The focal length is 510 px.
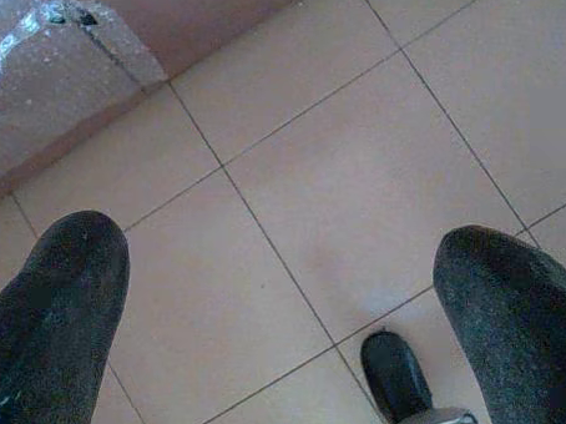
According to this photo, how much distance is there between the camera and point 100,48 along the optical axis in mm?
528

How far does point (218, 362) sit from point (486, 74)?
529 millimetres

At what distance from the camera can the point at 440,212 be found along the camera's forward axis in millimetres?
680

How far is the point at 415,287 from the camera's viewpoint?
0.680 metres

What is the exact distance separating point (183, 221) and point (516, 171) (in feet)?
1.477

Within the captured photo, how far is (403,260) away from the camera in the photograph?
2.242ft

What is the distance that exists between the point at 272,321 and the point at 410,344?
187mm

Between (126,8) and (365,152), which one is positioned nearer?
(126,8)

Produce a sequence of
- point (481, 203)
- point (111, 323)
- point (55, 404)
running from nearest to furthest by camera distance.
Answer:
point (55, 404), point (111, 323), point (481, 203)

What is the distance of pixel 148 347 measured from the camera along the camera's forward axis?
2.356 ft

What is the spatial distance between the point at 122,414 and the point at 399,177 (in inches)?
20.34

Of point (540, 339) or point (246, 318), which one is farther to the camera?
point (246, 318)

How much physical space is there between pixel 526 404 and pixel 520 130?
0.670 m

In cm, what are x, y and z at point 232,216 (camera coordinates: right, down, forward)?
(-7.2, 0.7, 71.4)

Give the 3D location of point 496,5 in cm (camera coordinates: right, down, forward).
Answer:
(27.6, -26.8, 68.1)

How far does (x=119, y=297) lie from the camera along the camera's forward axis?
0.098 meters

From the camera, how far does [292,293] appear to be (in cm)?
69.9

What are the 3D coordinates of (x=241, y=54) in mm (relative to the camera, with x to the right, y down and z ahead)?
(-59, -220, 713)

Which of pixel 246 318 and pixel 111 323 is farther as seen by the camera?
pixel 246 318

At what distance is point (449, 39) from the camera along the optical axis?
2.252 feet

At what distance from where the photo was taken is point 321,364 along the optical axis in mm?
689

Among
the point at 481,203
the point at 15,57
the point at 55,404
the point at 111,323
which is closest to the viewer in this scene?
the point at 55,404

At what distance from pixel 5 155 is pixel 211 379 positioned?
40.0 centimetres
